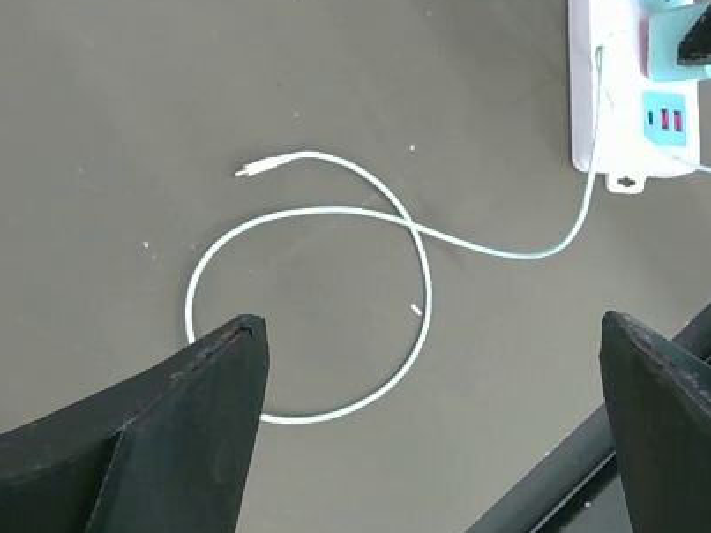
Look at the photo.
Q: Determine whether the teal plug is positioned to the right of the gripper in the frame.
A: Yep
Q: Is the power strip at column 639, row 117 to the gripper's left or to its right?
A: Right
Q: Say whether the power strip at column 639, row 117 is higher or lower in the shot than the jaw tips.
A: Higher
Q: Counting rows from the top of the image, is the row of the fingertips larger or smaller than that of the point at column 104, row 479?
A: Smaller
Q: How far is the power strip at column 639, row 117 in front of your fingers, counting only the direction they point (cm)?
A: Roughly 24.1 cm
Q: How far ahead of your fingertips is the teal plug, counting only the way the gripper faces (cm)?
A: Roughly 26.9 cm
